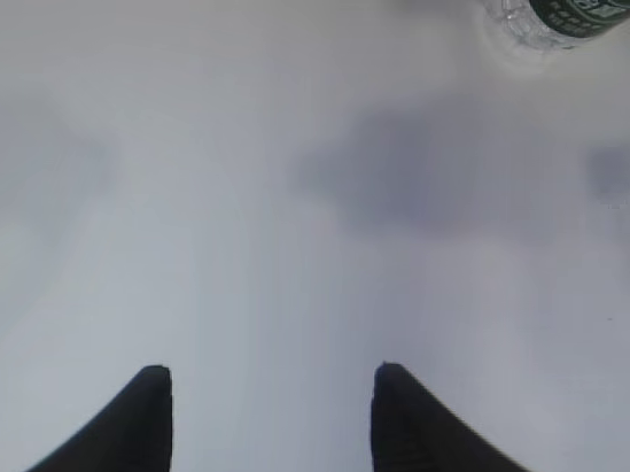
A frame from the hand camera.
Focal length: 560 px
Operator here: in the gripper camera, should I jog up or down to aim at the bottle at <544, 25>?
up
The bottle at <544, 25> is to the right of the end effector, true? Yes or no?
yes
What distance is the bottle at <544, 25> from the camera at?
~28.6 centimeters
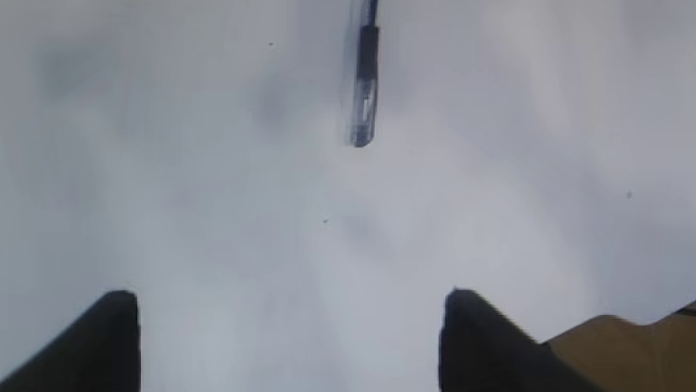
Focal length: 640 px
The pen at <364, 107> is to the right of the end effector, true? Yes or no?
yes
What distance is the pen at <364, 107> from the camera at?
~36.2 centimeters
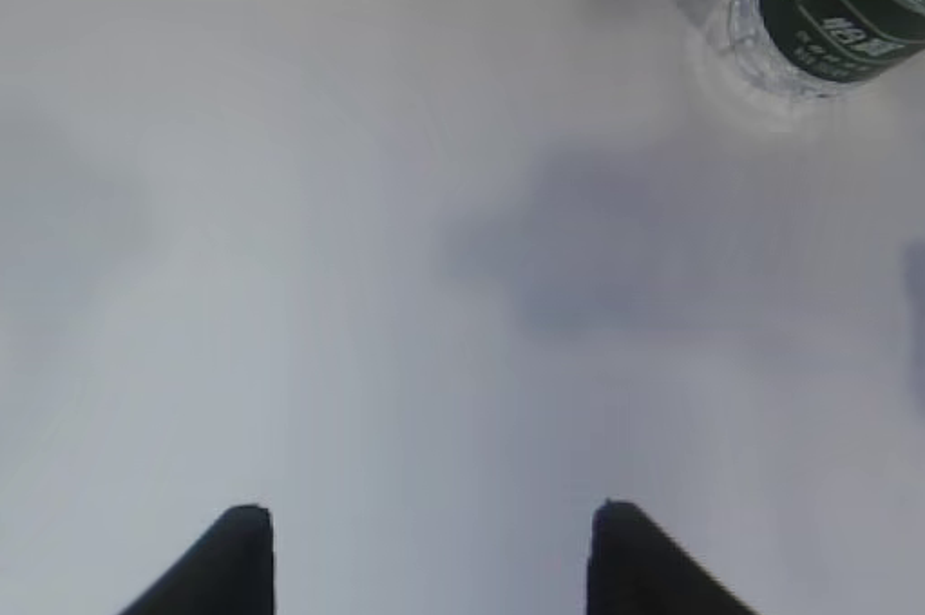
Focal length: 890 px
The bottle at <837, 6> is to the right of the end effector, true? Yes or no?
yes
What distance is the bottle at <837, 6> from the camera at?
~26.7 centimeters
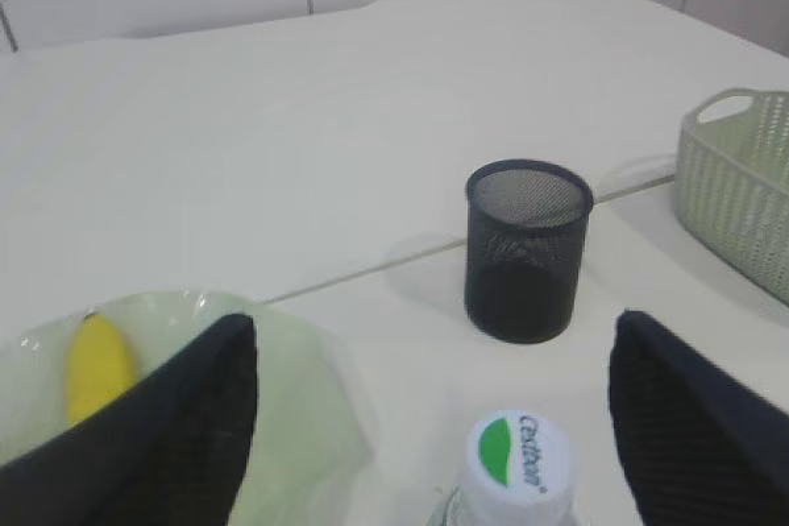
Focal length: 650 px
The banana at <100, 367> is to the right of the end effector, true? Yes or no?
no
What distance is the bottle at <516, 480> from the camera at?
~17.7 centimeters
